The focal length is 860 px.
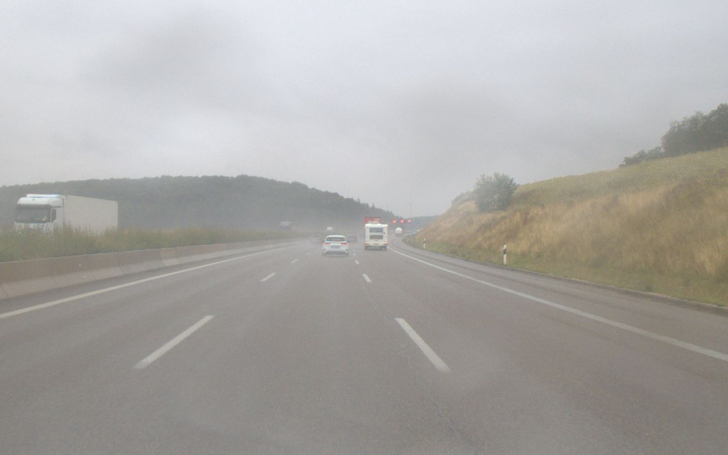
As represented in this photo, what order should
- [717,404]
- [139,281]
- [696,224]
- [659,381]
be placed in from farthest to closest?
[696,224]
[139,281]
[659,381]
[717,404]

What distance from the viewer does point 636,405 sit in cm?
797

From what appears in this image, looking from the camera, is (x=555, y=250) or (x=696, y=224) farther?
(x=555, y=250)

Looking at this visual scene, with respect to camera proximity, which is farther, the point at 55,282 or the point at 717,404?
the point at 55,282

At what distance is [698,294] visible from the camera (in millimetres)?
25076

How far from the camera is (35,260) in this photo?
21397 millimetres

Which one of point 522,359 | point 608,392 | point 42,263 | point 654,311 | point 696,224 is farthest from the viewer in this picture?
point 696,224

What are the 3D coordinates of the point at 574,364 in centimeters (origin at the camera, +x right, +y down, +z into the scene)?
(248, 154, 1022)

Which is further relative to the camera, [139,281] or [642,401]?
[139,281]

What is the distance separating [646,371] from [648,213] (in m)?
30.9

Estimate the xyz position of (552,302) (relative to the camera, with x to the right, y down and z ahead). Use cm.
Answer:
(438, 166, 2017)

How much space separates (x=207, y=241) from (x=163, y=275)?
882 inches

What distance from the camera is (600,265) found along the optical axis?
3710cm

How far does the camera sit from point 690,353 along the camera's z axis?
11.7m

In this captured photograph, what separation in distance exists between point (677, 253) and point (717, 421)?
961 inches

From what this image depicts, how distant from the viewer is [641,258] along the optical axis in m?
33.0

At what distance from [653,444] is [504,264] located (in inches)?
1502

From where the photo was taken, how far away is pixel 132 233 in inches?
1344

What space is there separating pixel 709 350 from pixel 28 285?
583 inches

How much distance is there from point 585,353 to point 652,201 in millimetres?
32168

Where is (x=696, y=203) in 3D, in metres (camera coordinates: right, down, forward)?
(13.45, -0.92, 35.30)

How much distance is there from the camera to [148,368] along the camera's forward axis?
31.9 ft

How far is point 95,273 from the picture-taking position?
25.9 metres
